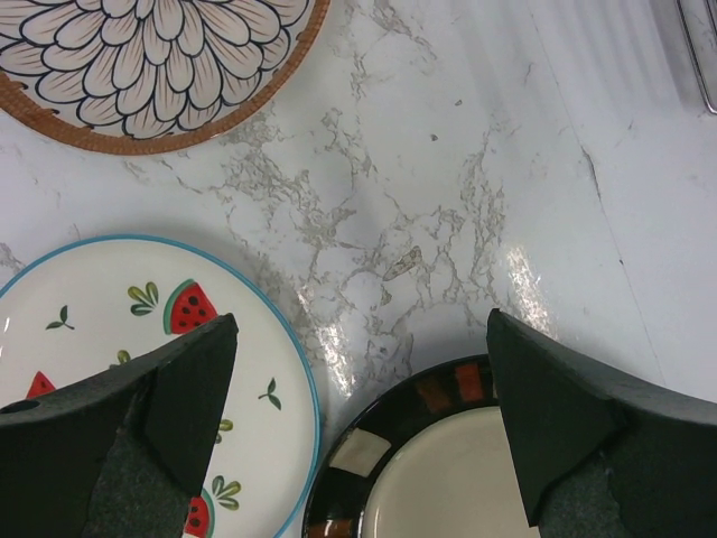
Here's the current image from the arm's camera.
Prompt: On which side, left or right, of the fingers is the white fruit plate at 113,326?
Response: left

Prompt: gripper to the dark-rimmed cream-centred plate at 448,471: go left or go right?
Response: right

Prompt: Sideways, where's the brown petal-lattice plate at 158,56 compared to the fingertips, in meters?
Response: left by 0.109 m

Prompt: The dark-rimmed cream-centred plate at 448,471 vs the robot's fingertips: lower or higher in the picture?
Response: lower

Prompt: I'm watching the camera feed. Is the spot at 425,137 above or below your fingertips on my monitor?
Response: above

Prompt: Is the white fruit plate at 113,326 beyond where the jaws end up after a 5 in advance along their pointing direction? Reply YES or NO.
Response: NO

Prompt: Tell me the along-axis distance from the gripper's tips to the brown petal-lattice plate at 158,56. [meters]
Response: about 0.157 m

